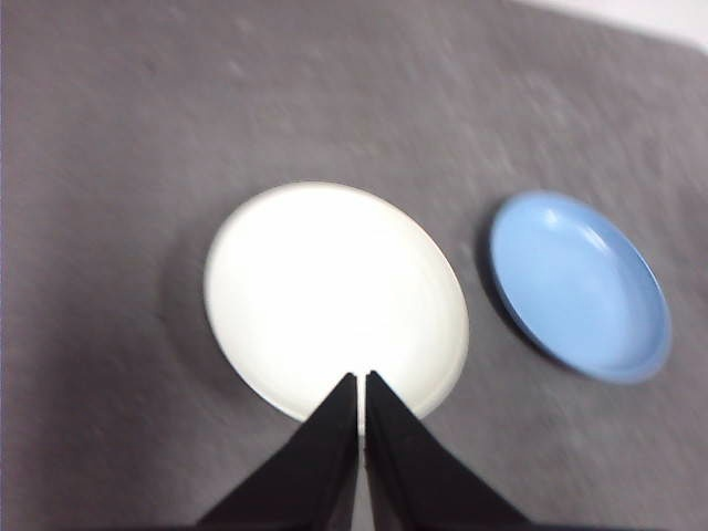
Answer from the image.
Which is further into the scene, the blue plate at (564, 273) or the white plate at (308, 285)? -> The blue plate
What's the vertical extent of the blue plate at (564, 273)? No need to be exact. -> ~22 mm
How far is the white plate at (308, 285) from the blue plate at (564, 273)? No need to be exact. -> ~269 mm
